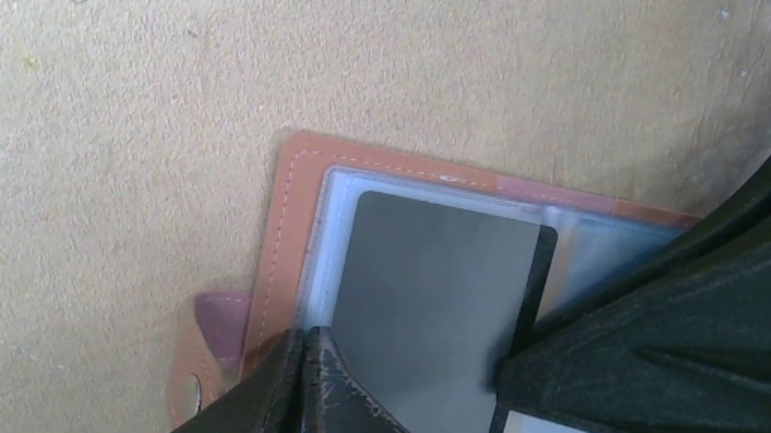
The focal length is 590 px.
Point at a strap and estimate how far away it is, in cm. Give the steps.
Location: (212, 343)
Endpoints: (175, 352), (239, 365)
Size in the image = √((239 - 175)² + (365 - 352)²) = 65 px
Actual size ≈ 1.7 cm
Depth = focal length · actual size / size in the image = 590 · 1.7 / 65 = 15.4 cm
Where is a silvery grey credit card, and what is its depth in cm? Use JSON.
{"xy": [428, 312], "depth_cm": 15.8}
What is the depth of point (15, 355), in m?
0.138
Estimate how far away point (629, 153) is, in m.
0.173
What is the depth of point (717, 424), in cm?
13.5
